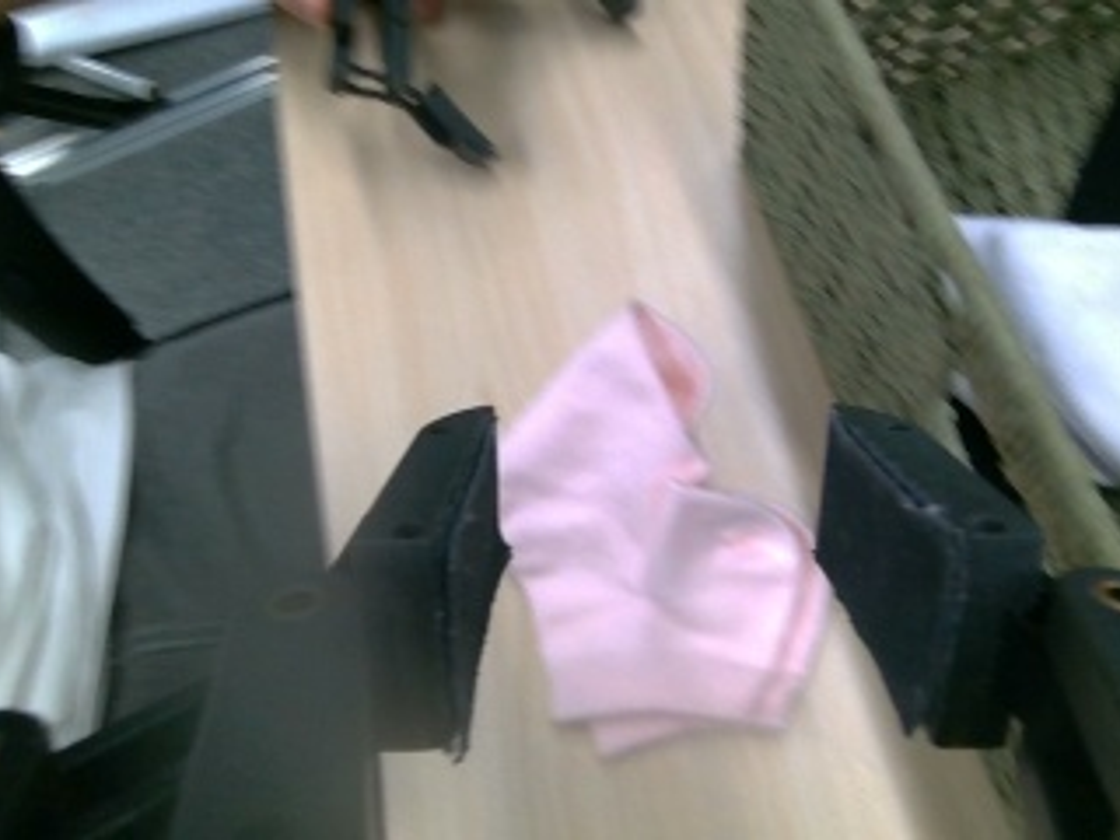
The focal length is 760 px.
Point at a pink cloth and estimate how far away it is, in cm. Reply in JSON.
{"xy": [663, 568], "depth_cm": 25.9}
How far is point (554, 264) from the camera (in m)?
0.311
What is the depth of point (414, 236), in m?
0.328
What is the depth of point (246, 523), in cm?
38.2
